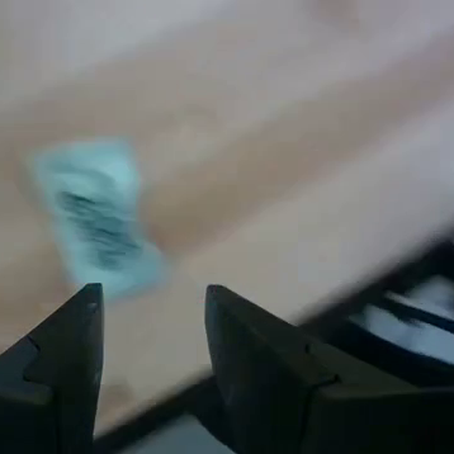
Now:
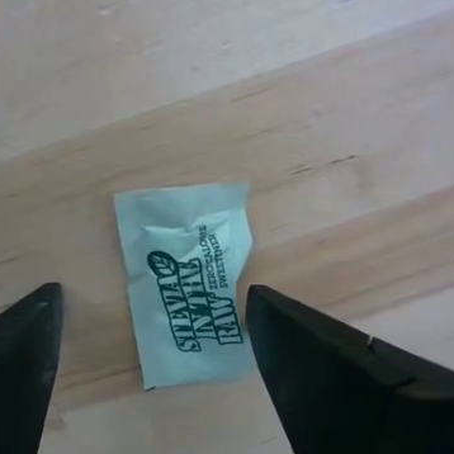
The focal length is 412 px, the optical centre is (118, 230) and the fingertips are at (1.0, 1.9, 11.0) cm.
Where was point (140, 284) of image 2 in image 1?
[63, 222]
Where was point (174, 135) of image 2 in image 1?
[63, 107]
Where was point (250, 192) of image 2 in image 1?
[127, 142]
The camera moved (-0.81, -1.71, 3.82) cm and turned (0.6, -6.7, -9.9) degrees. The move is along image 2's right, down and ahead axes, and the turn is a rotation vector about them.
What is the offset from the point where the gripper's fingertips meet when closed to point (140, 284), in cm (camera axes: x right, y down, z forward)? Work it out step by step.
In image 1: (63, 222)
Lens distortion: small
Without the rotation = (63, 222) rotated by (-0.6, 6.7, 9.9) degrees = (113, 221)
Disparity in y = 221 - 284 = -63 px
Pixels from centre = 221 - 230 = -9 px
Depth = (focal length * move down - pixels from centre * move ahead) / disparity = (412 * (-1.71) - (-9) * 3.82) / (-63) = (-704.52 - (-34.38)) / (-63) = -670.14 / (-63) = 10.6 cm
Right of the camera = (x - centre x) * depth / focal length = (140 - 118) * 10.6 / 412 = 0.6 cm
Down from the camera = (y - centre y) * depth / focal length = (284 - 230) * 10.6 / 412 = 1.4 cm
From the fingertips = (right, down, depth) - fingertips = (0.6, 1.4, 10.6) - (1.0, 1.9, 11.0) = (-0.4, -0.5, -0.4) cm
Between the fingers? yes
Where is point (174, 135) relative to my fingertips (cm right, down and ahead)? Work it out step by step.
In image 1: (63, 107)
Lens distortion: small
Without the rotation = (63, 107) rotated by (-0.6, 6.7, 9.9) degrees = (133, 109)
Disparity in x = 133 - 174 = -41 px
Pixels from centre = 133 - 118 = 15 px
Depth = (focal length * move right - pixels from centre * move ahead) / disparity = (412 * (-0.81) - 15 * 3.82) / (-41) = (-333.72 - 57.3) / (-41) = -391.02 / (-41) = 9.5 cm
Right of the camera = (x - centre x) * depth / focal length = (174 - 118) * 9.5 / 412 = 1.3 cm
Down from the camera = (y - centre y) * depth / focal length = (135 - 230) * 9.5 / 412 = -2.2 cm
From the fingertips = (right, down, depth) - fingertips = (1.3, -2.2, 9.5) - (1.0, 1.9, 11.0) = (0.3, -4.1, -1.5) cm
Between the fingers? no
